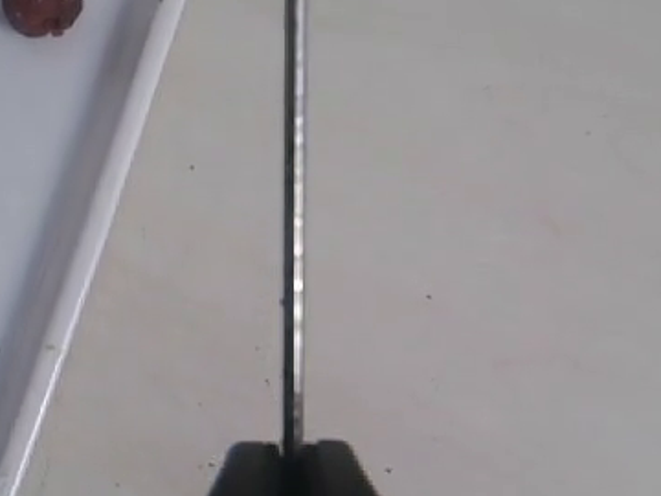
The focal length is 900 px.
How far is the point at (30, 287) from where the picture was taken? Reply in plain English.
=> Along the camera's viewing axis, the point at (30, 287) is 0.245 m out.
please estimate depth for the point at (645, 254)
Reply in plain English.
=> The camera is separated from the point at (645, 254) by 0.265 m.
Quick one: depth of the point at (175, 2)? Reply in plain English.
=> Relative to the camera, the point at (175, 2) sits at a depth of 0.252 m.
